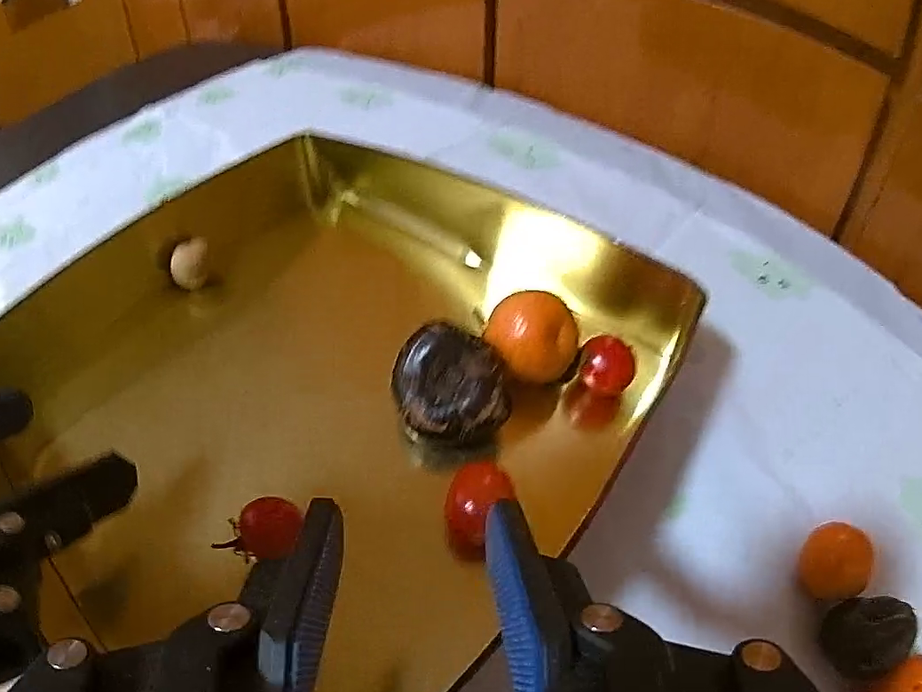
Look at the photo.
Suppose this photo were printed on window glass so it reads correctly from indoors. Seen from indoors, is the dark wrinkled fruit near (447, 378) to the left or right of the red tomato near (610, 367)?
left

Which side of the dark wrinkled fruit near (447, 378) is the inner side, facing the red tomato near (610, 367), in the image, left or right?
right

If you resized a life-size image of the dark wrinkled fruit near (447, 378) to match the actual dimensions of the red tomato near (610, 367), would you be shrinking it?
yes

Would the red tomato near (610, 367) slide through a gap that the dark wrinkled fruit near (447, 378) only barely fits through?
yes

